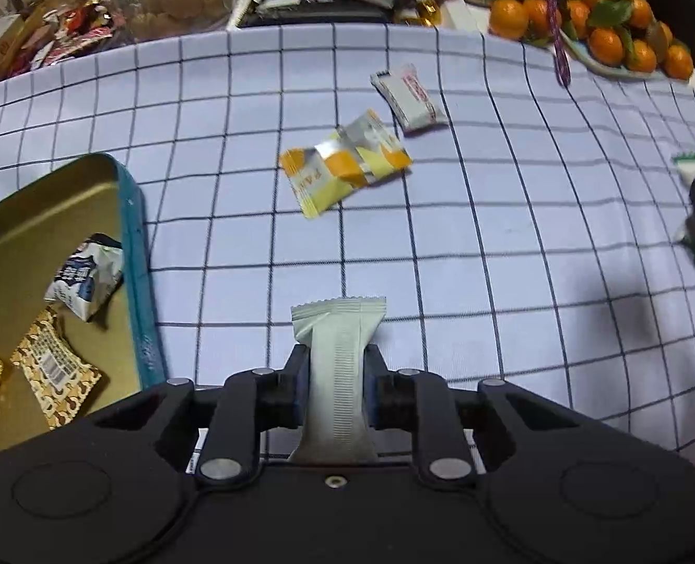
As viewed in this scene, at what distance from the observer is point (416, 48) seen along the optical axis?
26.4 cm

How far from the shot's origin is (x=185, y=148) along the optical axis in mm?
258

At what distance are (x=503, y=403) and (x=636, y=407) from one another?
17.3cm

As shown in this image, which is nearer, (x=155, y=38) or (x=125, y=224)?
(x=125, y=224)

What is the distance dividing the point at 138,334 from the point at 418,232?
0.167 m

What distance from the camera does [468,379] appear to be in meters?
0.193

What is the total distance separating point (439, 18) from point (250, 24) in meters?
0.178

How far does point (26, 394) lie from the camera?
190mm

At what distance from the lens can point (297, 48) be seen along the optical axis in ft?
0.849

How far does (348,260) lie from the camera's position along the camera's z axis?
8.73 inches

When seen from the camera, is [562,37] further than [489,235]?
Yes

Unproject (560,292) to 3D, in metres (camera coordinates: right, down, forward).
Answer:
(0.128, 0.007, 0.209)

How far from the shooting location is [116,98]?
257mm

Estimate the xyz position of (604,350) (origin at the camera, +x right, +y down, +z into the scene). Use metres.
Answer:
(0.153, 0.042, 0.193)

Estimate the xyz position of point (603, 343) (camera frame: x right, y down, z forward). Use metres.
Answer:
(0.154, 0.038, 0.195)

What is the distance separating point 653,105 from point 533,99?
16.2 centimetres

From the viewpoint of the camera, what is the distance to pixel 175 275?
22.2cm

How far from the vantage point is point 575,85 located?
10.80 inches

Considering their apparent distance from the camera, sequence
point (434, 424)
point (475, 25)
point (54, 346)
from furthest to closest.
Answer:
point (475, 25) → point (54, 346) → point (434, 424)

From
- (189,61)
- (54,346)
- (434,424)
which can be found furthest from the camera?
(189,61)

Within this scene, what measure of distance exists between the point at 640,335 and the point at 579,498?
0.209m

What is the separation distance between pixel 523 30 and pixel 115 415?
40.4 centimetres
